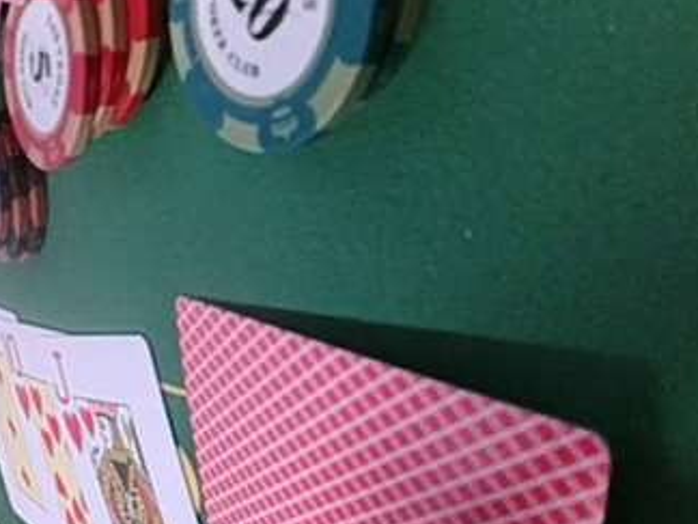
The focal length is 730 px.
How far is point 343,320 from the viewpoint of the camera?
0.103 meters

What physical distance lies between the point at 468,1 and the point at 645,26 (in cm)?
2.1

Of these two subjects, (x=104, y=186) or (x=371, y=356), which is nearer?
(x=371, y=356)

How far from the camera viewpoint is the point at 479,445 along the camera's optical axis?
0.284 ft

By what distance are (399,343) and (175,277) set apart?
0.173 ft

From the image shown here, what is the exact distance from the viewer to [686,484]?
7.1 cm

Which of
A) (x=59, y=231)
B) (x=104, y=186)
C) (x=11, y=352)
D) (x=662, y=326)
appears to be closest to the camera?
(x=662, y=326)

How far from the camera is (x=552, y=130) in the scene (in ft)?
0.247

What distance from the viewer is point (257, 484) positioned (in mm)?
126

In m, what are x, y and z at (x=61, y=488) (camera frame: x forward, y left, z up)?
(0.207, 0.090, -0.068)

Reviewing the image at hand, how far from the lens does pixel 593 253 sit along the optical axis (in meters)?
0.075

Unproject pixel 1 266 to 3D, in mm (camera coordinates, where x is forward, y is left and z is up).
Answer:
(199, 102, 0)

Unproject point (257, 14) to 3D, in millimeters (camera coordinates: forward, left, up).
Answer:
(89, 12, 31)

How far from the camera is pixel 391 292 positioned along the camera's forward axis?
0.316 ft

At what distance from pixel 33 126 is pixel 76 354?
61 millimetres

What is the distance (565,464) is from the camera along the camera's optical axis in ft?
0.255

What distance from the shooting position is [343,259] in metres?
0.101

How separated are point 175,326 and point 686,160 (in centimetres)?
9.9

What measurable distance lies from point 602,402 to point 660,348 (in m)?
0.010

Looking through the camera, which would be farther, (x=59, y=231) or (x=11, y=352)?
(x=11, y=352)

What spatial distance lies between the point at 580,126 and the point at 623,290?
18 mm

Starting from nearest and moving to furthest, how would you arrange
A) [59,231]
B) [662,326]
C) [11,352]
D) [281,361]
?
[662,326], [281,361], [59,231], [11,352]

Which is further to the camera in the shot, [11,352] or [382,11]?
[11,352]
